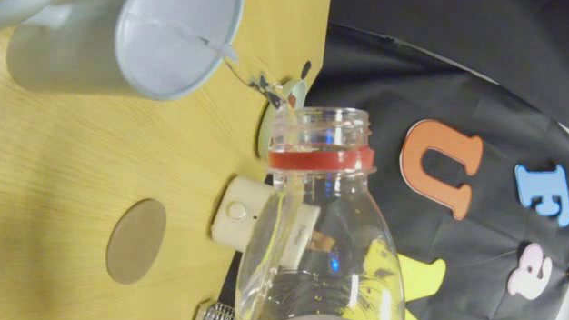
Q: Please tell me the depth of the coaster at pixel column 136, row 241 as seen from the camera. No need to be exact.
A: 29 cm.
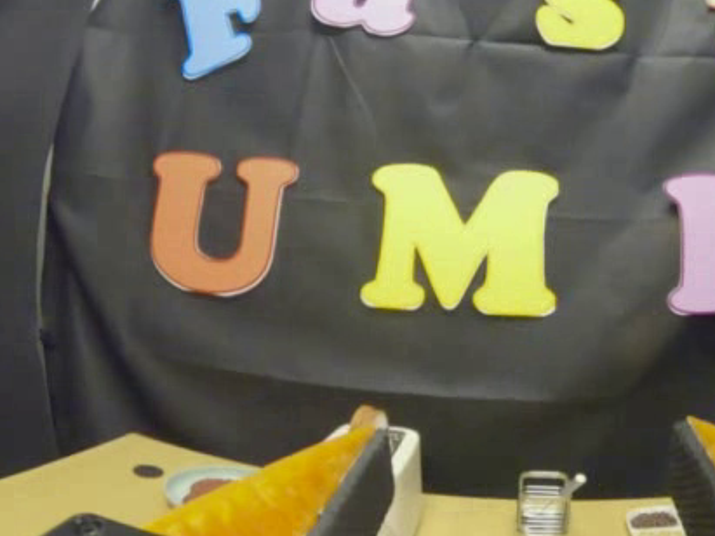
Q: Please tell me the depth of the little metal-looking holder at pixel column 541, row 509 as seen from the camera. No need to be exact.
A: 71 cm.
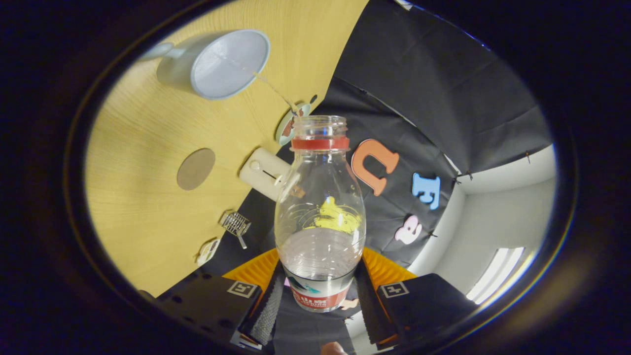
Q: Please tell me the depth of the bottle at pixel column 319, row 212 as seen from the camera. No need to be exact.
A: 9 cm.
